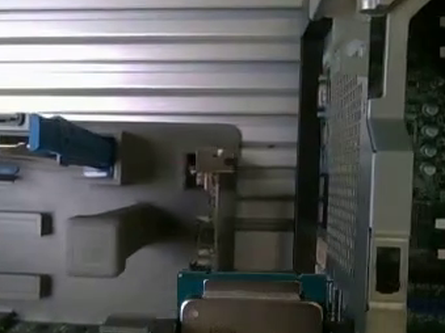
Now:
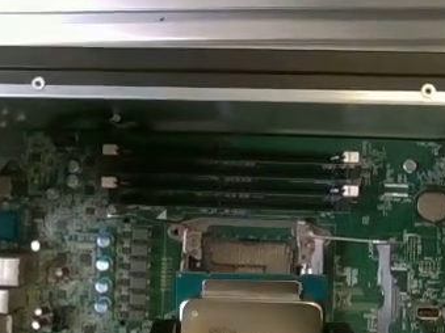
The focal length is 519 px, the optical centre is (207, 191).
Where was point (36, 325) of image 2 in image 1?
hidden
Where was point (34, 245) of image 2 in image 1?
hidden
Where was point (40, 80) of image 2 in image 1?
out of view
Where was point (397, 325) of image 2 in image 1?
out of view
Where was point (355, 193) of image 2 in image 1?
out of view
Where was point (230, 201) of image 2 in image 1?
out of view
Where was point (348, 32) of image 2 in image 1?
out of view
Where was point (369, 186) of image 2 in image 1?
out of view
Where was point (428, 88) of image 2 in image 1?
out of view
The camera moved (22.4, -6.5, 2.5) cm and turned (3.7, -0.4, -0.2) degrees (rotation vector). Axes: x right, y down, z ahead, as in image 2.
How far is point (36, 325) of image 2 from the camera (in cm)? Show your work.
Match in image 1: hidden, so can't triangulate
Estimated depth ≈ 32.7 cm
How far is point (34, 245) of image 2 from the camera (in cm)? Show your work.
Match in image 1: hidden, so can't triangulate
Estimated depth ≈ 33.4 cm
